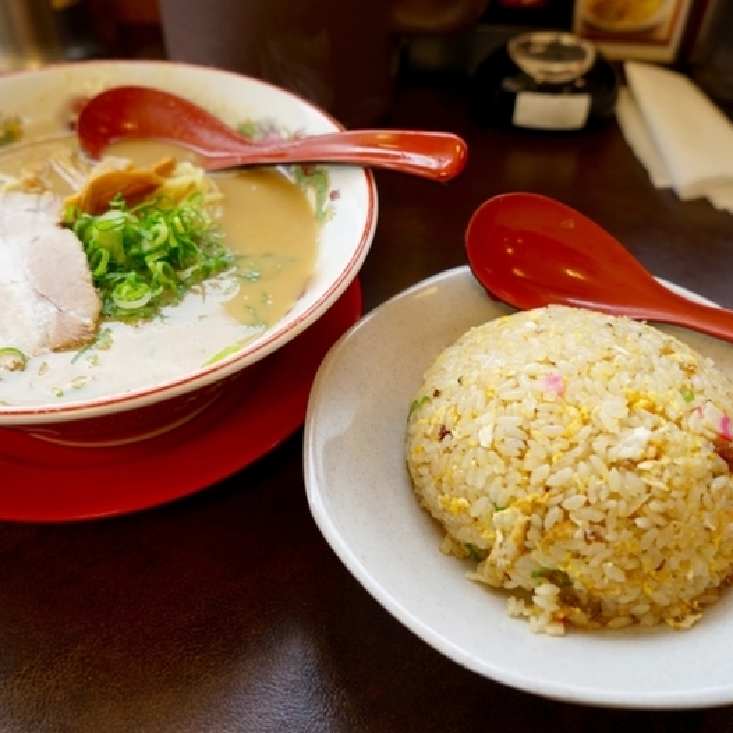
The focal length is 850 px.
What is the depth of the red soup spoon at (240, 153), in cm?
43.7
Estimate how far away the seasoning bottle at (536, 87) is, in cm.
51.6
